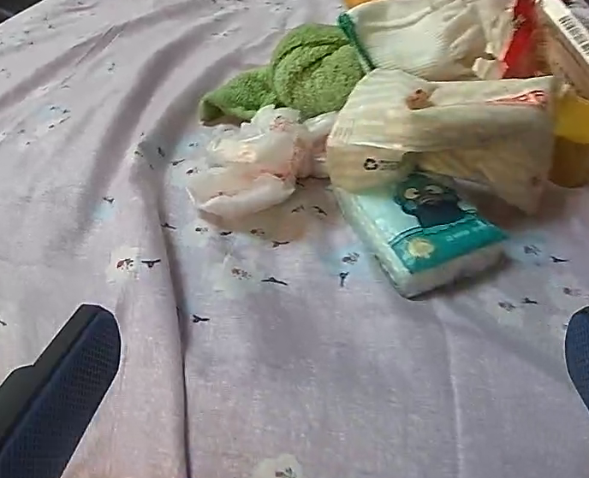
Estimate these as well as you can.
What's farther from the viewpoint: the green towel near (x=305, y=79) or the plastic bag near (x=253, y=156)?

the green towel

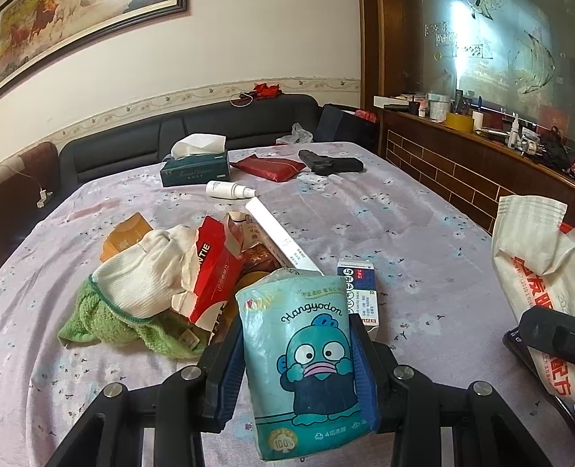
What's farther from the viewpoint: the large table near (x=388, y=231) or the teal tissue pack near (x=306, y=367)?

the large table

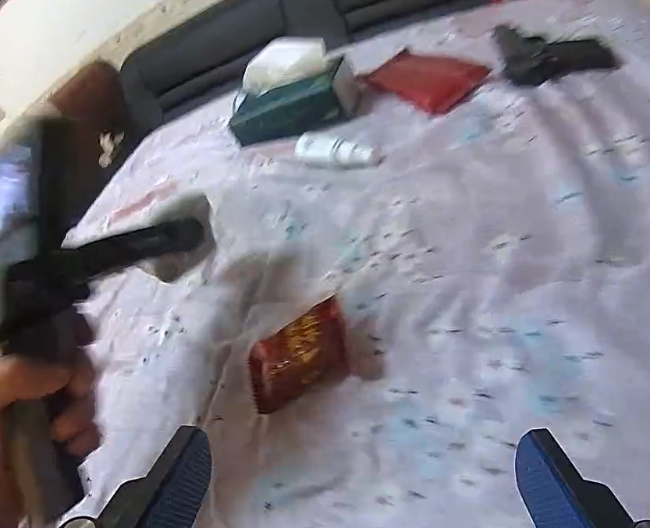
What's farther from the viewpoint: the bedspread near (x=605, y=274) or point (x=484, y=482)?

the bedspread near (x=605, y=274)

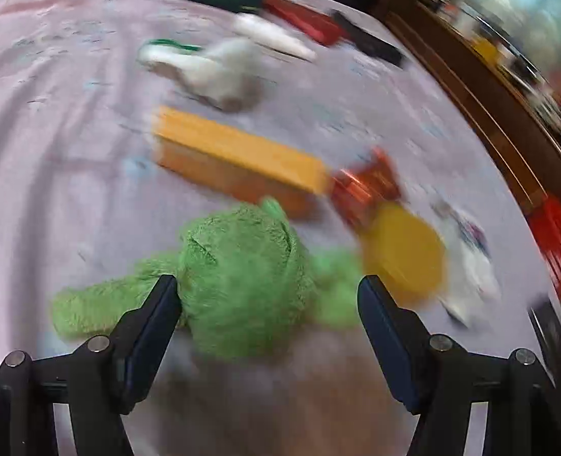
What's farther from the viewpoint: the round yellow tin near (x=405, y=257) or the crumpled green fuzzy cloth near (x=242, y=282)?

the round yellow tin

